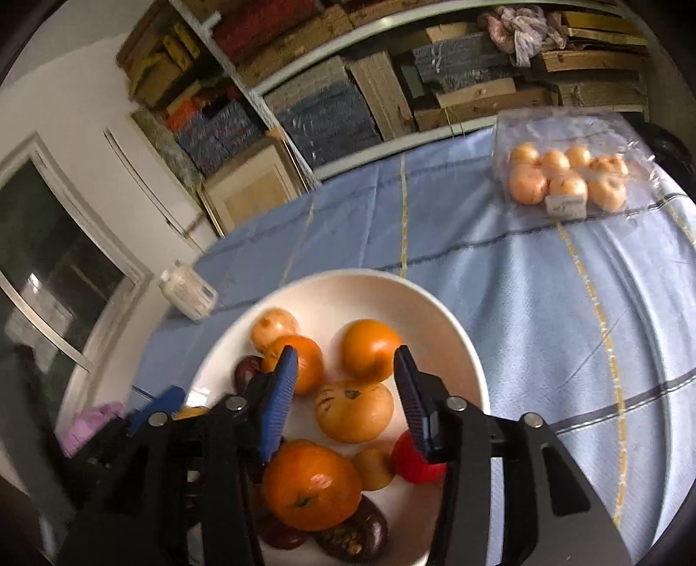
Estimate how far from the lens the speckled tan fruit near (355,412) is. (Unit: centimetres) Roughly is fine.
about 13 centimetres
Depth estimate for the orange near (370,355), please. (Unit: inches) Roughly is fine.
about 6 inches
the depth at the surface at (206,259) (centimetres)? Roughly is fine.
about 54 centimetres
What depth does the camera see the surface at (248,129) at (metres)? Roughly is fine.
about 1.12 metres
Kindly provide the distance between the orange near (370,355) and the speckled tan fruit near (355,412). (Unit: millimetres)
about 33 millimetres
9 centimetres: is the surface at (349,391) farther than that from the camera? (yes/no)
yes
